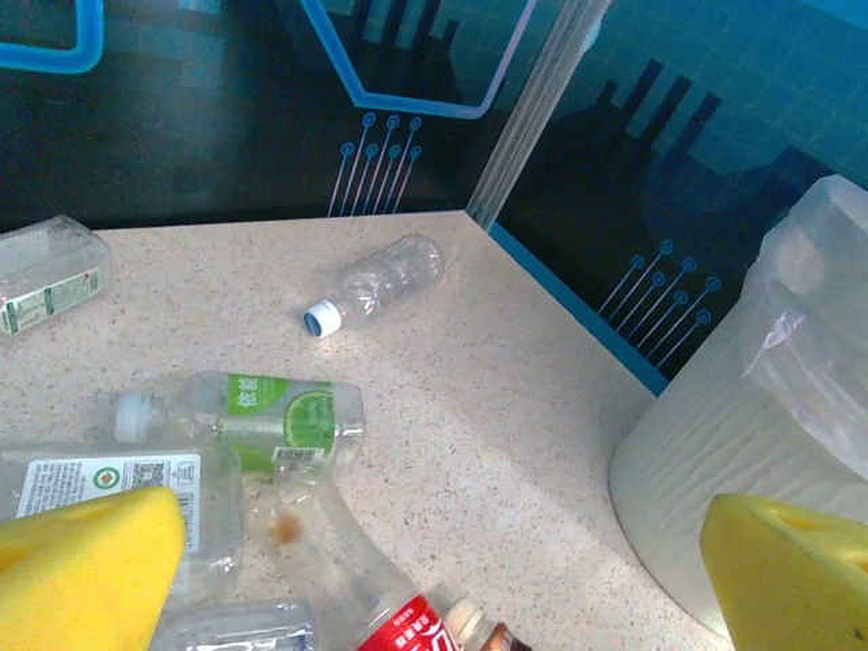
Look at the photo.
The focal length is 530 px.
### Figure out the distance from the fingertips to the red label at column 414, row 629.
227 millimeters

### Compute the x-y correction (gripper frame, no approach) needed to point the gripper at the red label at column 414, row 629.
left 14 millimeters and down 199 millimeters

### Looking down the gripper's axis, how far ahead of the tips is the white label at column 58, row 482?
138 millimeters

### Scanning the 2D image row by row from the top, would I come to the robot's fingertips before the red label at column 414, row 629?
yes

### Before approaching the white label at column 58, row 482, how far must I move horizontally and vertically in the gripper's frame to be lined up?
left 203 millimeters and down 128 millimeters

